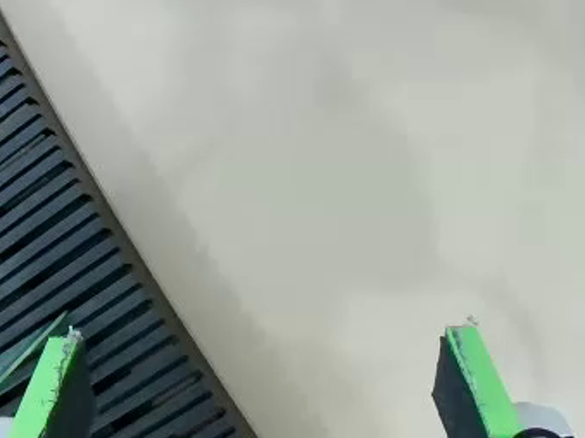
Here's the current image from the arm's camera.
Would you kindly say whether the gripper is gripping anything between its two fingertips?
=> No, the space between the two fingertips is empty.
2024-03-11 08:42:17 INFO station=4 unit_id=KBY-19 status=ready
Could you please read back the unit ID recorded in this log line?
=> The unit ID in the log line is KBY-19.
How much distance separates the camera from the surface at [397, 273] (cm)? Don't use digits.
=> Twenty-four centimetres.
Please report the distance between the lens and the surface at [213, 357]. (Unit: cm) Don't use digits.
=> Twenty-four centimetres.
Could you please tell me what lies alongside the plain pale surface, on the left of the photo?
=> A dark slatted grille.
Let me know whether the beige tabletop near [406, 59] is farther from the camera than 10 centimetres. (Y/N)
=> Y.
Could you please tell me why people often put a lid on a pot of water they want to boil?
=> A lid keeps the heat in, so the water boils sooner.
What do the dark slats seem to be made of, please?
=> They seem to be made of metal or hard plastic.
